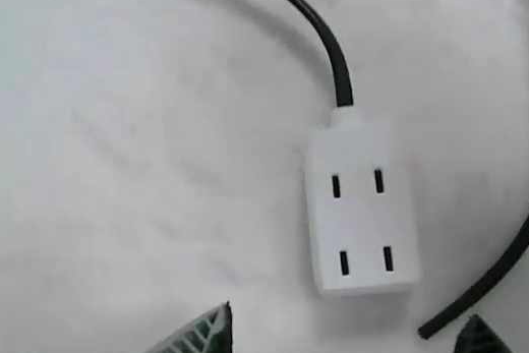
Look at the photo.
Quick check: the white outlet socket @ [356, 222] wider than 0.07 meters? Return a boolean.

false

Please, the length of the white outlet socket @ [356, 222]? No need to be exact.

~0.06 meters

